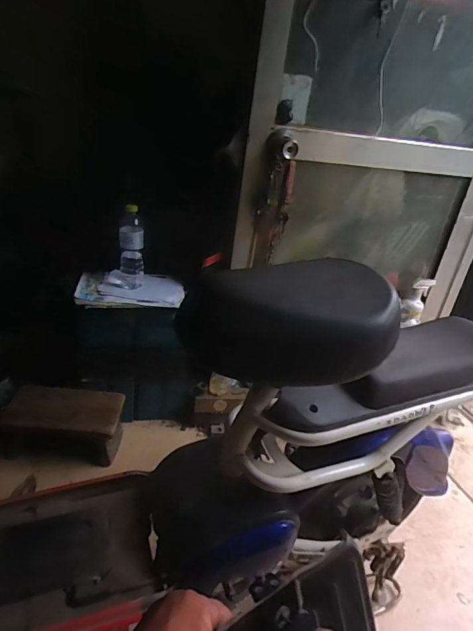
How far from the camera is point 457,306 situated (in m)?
1.503

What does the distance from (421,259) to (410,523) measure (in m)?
0.780

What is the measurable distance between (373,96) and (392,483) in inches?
36.35

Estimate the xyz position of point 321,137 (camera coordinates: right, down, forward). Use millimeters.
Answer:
(216, -455, 1073)

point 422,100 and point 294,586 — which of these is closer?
point 294,586

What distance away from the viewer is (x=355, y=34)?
989 millimetres

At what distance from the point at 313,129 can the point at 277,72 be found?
0.159m

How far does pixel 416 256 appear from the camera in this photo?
134.4 centimetres

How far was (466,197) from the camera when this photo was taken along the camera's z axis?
4.172 feet

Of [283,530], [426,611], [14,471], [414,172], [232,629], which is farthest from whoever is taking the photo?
[414,172]

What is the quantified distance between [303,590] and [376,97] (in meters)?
1.104

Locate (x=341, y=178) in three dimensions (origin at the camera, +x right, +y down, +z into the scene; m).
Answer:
(0.290, -0.378, 1.158)

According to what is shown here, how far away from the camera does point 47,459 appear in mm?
1062

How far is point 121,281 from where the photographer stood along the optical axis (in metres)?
1.230

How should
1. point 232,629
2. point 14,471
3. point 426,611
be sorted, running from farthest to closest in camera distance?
point 14,471, point 426,611, point 232,629

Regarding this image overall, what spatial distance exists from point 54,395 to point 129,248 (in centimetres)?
43.6

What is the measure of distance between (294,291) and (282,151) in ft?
2.121

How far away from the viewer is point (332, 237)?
1233 mm

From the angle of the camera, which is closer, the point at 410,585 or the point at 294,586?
the point at 294,586

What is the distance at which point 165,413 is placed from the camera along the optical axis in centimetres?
131.2

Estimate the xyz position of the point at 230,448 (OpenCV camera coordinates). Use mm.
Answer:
(-9, 209, 660)

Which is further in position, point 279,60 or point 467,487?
point 467,487

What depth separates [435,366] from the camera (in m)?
0.671
